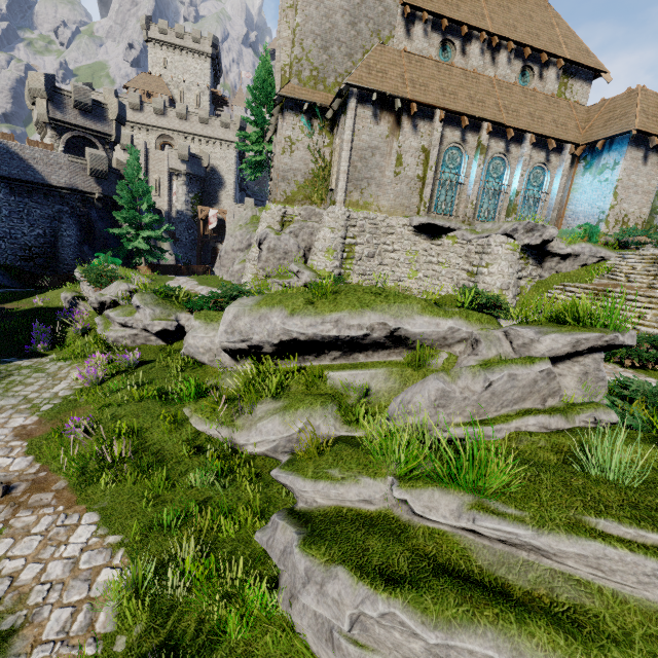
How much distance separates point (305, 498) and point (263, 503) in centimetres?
171

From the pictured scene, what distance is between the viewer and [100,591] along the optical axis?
4.38m

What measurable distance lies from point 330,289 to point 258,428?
3.86m

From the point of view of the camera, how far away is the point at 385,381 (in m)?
7.55

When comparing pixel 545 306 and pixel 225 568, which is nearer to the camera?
pixel 225 568

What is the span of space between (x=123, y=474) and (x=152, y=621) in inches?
107

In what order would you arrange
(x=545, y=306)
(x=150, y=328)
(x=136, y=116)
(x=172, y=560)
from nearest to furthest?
(x=172, y=560) → (x=545, y=306) → (x=150, y=328) → (x=136, y=116)

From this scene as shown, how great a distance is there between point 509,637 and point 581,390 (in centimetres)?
518

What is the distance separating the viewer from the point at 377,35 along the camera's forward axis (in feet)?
62.5

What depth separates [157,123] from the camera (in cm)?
4678

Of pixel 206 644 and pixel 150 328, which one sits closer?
pixel 206 644

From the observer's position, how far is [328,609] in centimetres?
316

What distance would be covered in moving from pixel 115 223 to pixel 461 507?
36.6 m

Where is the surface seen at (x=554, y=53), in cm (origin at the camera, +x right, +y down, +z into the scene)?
(1454, -1772, 2120)

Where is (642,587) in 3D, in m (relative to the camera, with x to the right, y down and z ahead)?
(2.58, 2.13, 2.71)

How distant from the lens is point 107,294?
544 inches

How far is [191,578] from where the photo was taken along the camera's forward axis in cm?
462

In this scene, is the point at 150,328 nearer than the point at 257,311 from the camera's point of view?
No

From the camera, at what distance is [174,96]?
56.7 m

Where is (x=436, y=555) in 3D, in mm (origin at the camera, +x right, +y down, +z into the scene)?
(1124, 2371, 3441)

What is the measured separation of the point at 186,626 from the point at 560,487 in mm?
4801

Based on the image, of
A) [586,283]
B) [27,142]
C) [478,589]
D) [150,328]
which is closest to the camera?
[478,589]

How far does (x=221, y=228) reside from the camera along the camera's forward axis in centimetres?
5181
